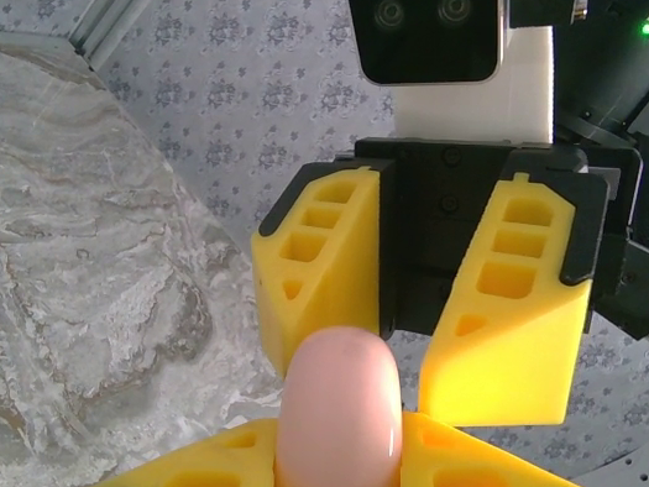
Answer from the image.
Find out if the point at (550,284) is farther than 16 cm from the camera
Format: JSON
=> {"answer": false}
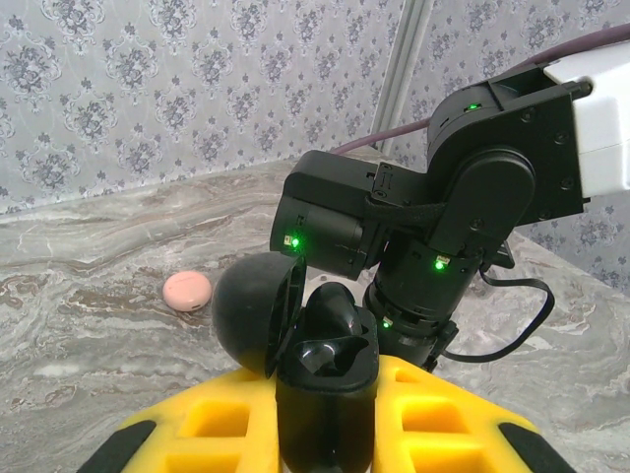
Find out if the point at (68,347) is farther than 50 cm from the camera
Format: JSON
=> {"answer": false}
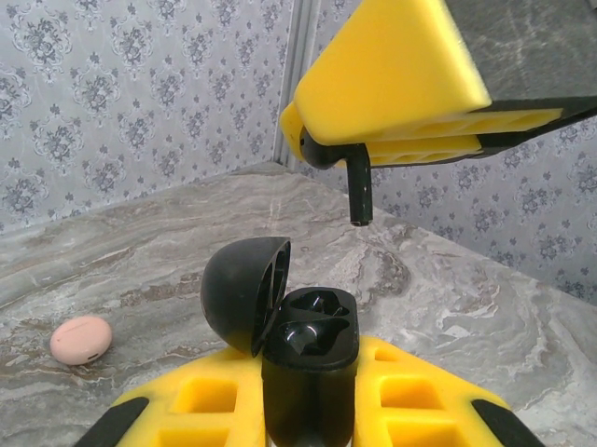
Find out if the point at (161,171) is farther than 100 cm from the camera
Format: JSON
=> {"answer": false}
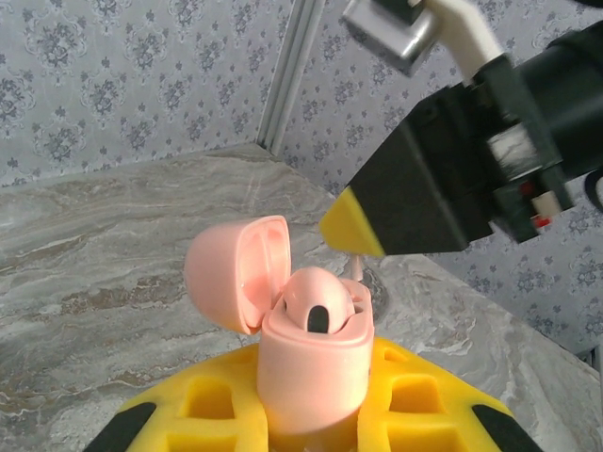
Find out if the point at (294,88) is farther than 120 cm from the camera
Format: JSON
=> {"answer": false}
